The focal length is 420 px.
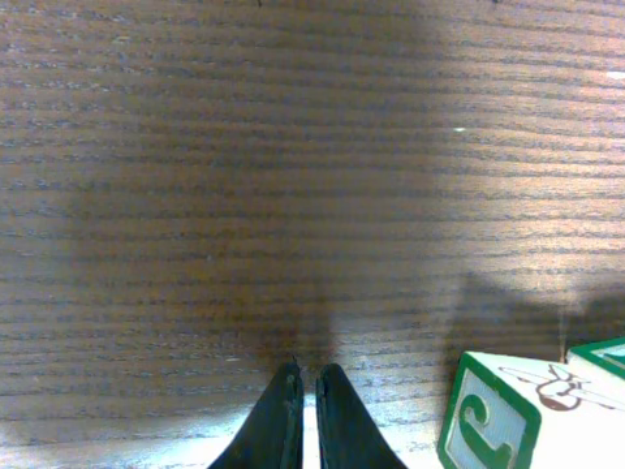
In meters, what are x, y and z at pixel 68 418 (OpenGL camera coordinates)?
(-0.053, -0.040, -0.090)

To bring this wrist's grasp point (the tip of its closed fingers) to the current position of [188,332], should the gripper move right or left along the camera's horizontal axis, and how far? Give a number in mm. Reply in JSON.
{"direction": "left", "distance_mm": 26}

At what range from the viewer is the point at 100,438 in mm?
92

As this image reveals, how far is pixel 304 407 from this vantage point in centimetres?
10.0

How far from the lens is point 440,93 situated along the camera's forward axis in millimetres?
97

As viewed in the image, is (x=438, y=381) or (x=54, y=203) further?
(x=438, y=381)

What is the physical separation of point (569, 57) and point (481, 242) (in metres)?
0.05

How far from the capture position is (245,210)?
0.301 feet

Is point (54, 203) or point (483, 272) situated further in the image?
point (483, 272)

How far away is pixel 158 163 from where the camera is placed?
87 millimetres

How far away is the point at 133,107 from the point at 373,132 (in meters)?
0.05

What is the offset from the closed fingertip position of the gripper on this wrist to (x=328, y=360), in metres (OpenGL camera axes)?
(0.005, 0.004, -0.005)

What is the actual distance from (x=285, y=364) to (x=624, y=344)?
0.295 feet

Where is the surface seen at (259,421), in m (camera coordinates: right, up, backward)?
(-0.008, -0.029, -0.066)

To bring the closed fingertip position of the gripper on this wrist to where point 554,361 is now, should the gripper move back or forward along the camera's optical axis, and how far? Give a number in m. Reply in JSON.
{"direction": "forward", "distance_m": 0.018}

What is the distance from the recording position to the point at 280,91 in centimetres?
9.0

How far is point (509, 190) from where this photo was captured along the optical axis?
0.340 ft

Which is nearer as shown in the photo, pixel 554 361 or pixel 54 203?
pixel 54 203

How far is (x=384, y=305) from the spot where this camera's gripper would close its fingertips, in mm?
26

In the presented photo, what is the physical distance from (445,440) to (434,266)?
44mm

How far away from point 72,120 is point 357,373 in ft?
0.27

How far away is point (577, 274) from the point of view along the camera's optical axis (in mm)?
111

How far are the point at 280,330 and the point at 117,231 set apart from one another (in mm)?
41

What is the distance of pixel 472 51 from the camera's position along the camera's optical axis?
0.10 m

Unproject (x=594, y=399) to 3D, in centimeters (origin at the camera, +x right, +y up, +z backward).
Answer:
(5.9, -3.4, -8.7)
